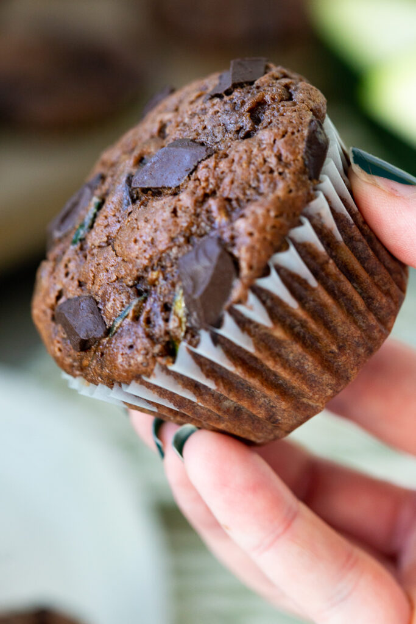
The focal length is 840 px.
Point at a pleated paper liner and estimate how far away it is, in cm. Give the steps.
Pixel: (285, 328)
Opposite edges: (180, 422), (374, 237)
Apparent span = sqrt((374 - 180)^2 + (422 - 237)^2) = 268 px
Actual span: about 5.2 cm
Depth = focal length * actual span / apparent span = 840 * 5.2 / 268 = 16.3 cm
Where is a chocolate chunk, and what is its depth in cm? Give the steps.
Pixel: (206, 280)
Opposite edges: (203, 326), (209, 236)
Apparent span = sqrt((209 - 203)^2 + (326 - 236)^2) = 90 px
Actual span: about 1.6 cm
Depth = focal length * actual span / apparent span = 840 * 1.6 / 90 = 14.9 cm
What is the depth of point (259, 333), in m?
0.158
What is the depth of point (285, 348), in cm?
16.2
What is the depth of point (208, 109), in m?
0.169
